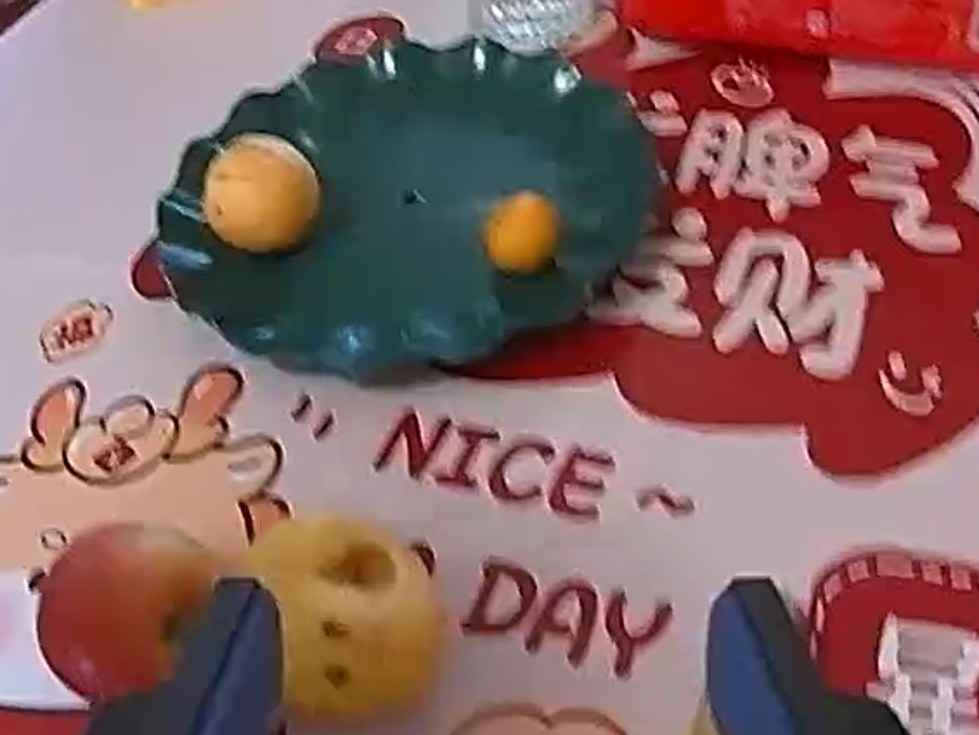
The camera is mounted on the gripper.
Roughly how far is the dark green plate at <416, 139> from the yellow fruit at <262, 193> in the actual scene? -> 4.2 inches
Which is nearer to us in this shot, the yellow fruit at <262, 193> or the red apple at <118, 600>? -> The red apple
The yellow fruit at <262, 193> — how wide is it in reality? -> 2.2 inches
